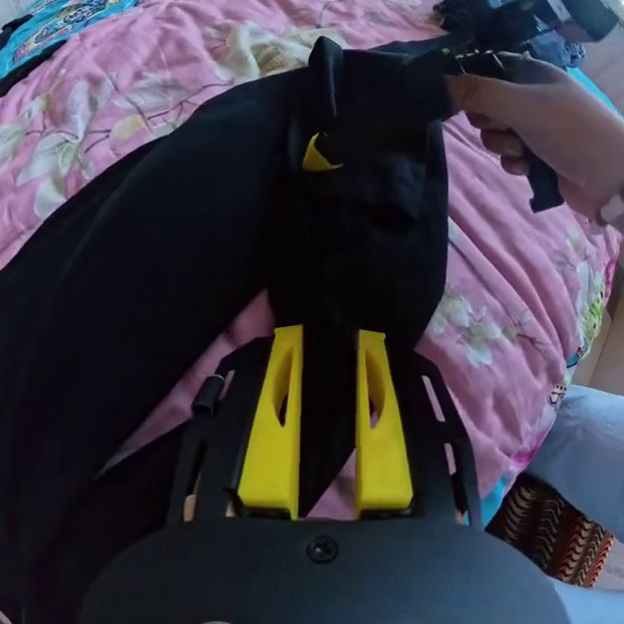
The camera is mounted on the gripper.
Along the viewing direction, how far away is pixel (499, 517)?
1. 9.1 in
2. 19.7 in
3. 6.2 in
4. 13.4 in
4
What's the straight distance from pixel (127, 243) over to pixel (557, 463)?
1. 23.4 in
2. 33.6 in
1
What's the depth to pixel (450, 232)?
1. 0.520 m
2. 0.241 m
2
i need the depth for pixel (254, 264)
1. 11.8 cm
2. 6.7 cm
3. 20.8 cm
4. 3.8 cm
3
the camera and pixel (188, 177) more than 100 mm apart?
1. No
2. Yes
2
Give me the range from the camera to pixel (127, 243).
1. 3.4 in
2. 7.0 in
2
